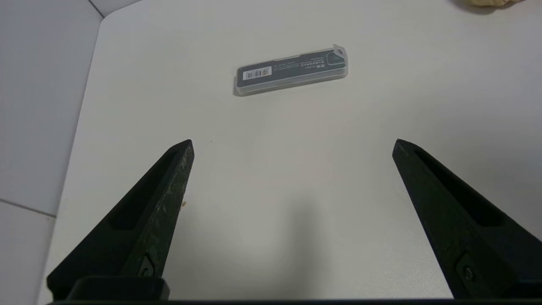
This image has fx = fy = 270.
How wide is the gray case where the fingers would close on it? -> 3.5 cm
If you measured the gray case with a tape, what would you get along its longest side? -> 12.8 cm
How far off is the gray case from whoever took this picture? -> 30.2 cm
